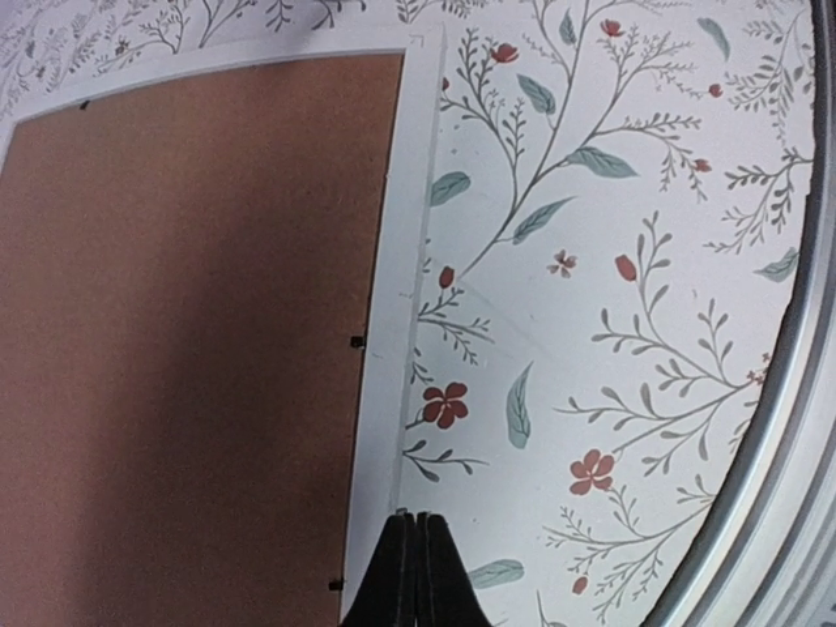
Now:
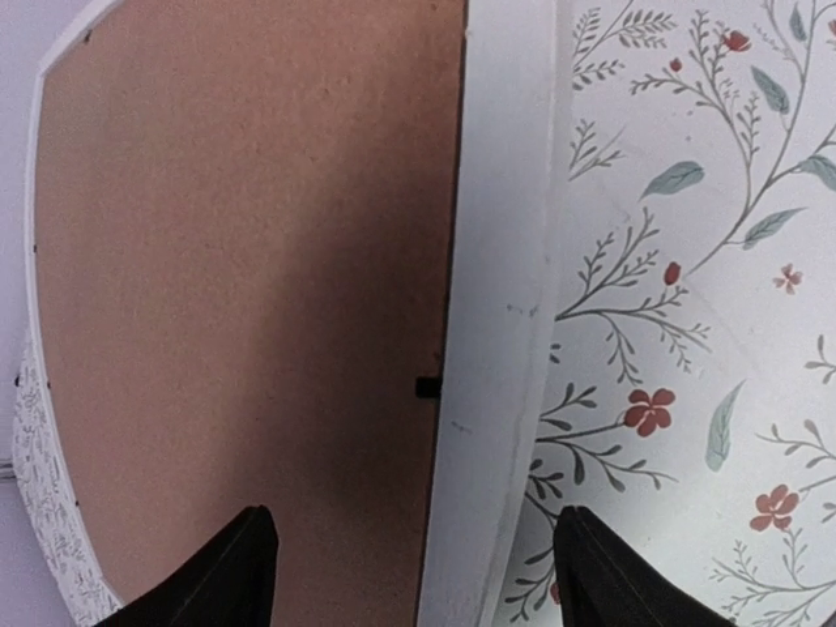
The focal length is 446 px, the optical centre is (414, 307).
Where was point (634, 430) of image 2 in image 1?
[434, 424]
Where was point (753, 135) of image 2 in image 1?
[518, 138]
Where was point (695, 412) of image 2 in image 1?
[489, 398]
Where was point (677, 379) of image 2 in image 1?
[465, 372]
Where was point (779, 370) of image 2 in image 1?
[565, 347]
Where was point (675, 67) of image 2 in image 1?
[443, 86]
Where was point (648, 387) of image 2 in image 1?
[439, 383]
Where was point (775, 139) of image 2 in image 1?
[541, 138]
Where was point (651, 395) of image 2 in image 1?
[443, 390]
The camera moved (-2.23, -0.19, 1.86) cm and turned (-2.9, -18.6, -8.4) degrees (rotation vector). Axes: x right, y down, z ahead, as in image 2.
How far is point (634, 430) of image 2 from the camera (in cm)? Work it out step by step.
Match in image 1: (434, 424)
Lens distortion: too large to triangulate
Estimated depth ≈ 13.8 cm
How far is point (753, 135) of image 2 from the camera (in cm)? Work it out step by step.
Match in image 1: (518, 138)
Lens distortion: too large to triangulate
Estimated depth ≈ 12.4 cm
